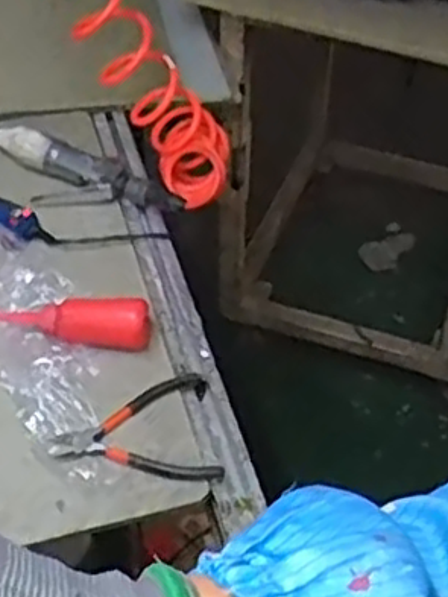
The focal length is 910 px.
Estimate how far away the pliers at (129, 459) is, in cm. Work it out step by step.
Edges: (48, 449), (224, 476)
Real size parallel to the image plane ~ 16.2 cm
Size in pixels = sqrt((224 - 48)**2 + (476 - 449)**2) = 178 px
Depth = focal length * real size / size in pixels = 910 * 16.2 / 178 = 82.8 cm
